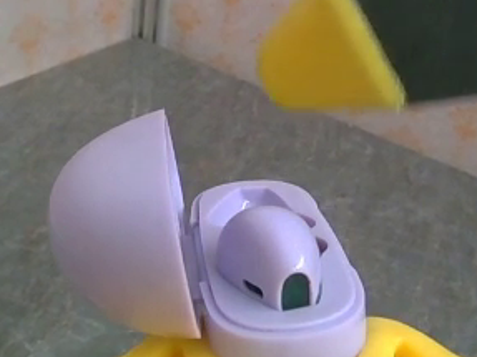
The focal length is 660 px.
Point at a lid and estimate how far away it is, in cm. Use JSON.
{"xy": [117, 218], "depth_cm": 7.2}
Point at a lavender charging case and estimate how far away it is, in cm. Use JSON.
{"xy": [250, 276], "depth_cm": 7.8}
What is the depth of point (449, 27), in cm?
14.7
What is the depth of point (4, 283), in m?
0.490
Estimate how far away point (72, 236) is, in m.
0.075
